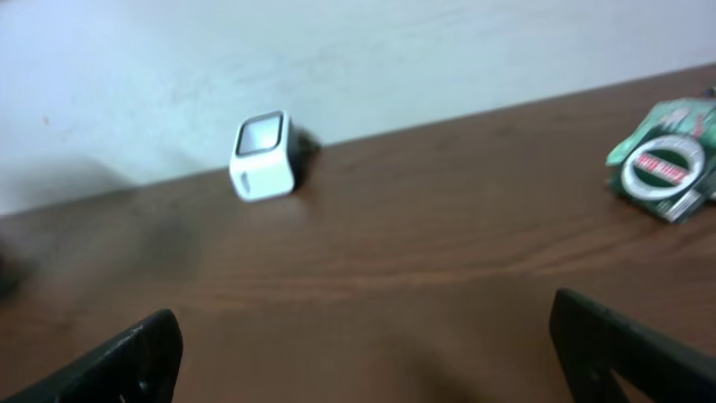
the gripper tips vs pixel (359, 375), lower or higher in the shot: Higher
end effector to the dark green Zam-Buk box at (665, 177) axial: 20.5cm
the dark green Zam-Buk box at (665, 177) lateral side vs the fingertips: Right
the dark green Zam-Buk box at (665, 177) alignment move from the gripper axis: Right by 25.2cm, then down by 3.4cm
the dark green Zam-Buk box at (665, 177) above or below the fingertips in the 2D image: Above
